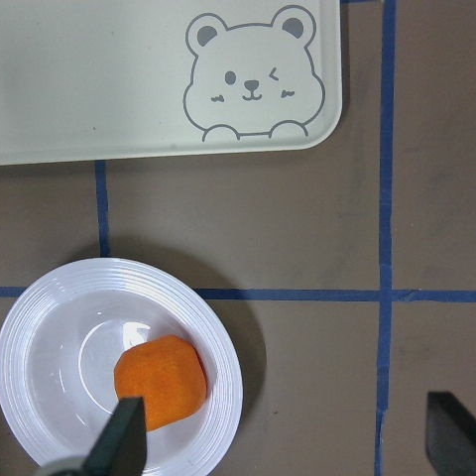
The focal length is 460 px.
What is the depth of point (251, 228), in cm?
39.5
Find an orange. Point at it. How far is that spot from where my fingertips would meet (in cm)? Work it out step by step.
Where the fingertips would meet: at (282, 404), depth ~ 16.0 cm
Orange: at (160, 371), depth ~ 36.4 cm
Forward = object depth - fingertip depth = 36.4 - 16.0 = 20.4 cm
Right of the fingertips ~ -8.2 cm
Down from the fingertips ~ 4.8 cm
Distance = sqrt(forward**2 + right**2 + down**2) = sqrt(20.4**2 + (-8.2)**2 + 4.8**2) = 22.5 cm
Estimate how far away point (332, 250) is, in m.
0.388
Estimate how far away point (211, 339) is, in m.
0.390
